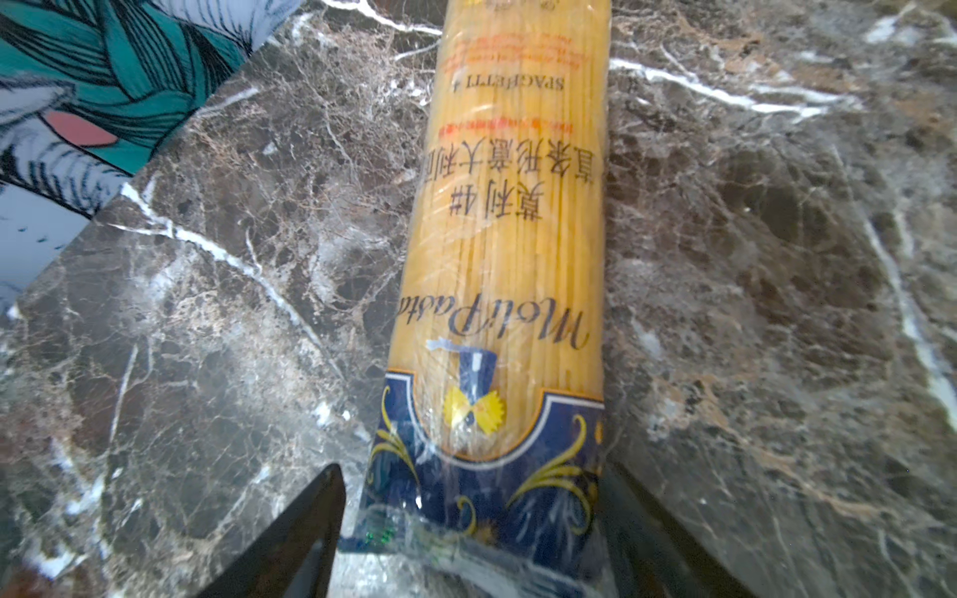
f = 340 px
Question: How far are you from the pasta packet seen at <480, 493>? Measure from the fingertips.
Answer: 0.009 meters

